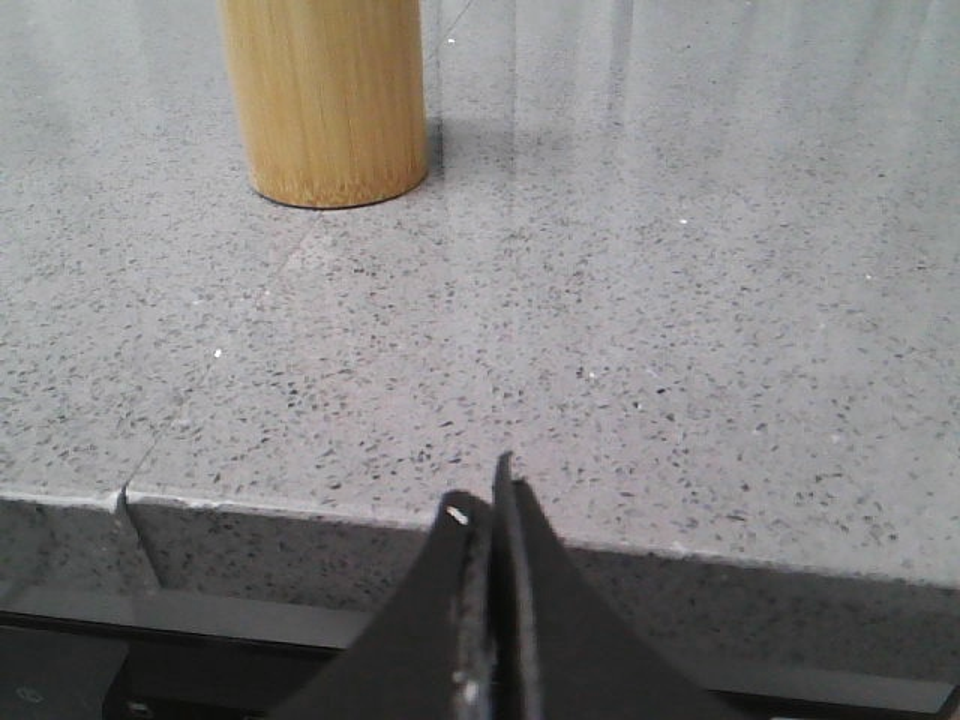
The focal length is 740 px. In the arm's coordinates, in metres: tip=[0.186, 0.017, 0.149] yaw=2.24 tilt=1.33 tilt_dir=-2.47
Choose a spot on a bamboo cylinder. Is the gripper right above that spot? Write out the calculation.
Bamboo cylinder: pixel (324, 71)
Spot straight below the gripper: (505, 695)
Error right in the image ≈ -0.057 m
Error up in the image ≈ 0.207 m
Image right, in the arm's axes = (cos(yaw), sin(yaw)) = (cos(2.24), sin(2.24)) = (-0.620, 0.784)
Image up, in the arm's axes = (-sin(yaw), cos(yaw)) = (-0.784, -0.620)
Move = error right × image right + error up × image up = -0.057 × (-0.620, 0.784) + 0.207 × (-0.784, -0.620) = (-0.127, -0.173) m
New position = tip + move = (0.186, 0.017) + (-0.127, -0.173) = (0.059, -0.156) m
Length of the move = √((-0.127)² + (-0.173)²) = 0.215 m
Lined up (within 0.02 m)? 0.215 ≥ 0.02, so no
